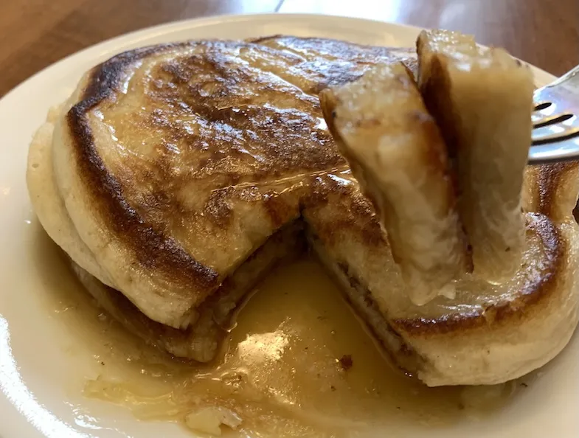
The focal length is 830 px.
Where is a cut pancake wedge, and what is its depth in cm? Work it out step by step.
Position in the image: (482, 141)
Edge pixels: (462, 35), (508, 278)
Size in the image = √((508 − 462)² + (278 − 35)²) = 247 px
Real size ≈ 5.5 cm
Distance from the camera = focal length × real size ÷ size in the image = 830 × 5.5 ÷ 247 = 18.5 cm
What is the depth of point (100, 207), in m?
0.228
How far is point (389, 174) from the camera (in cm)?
17.9
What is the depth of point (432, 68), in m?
0.180
